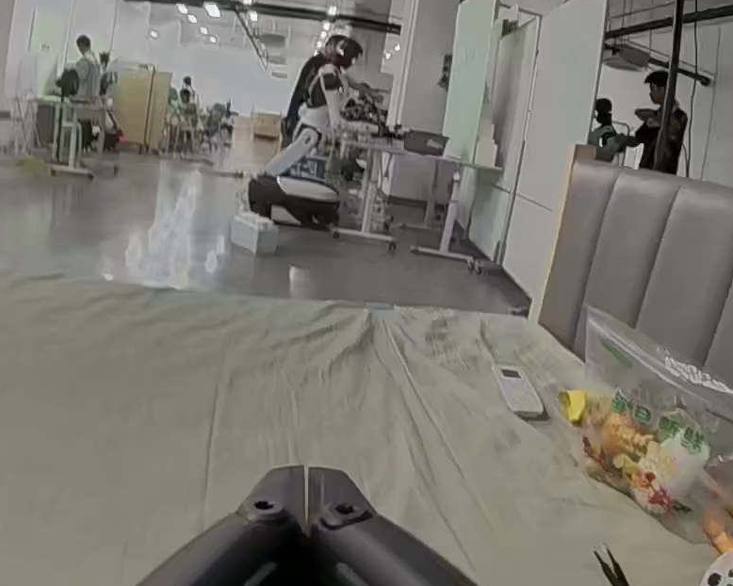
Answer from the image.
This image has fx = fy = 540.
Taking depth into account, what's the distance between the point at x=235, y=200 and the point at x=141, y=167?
Approx. 1.8 metres.
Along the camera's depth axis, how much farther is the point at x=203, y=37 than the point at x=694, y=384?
Approx. 6.0 metres.
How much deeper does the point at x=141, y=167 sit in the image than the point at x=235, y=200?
Approx. 1.0 metres.
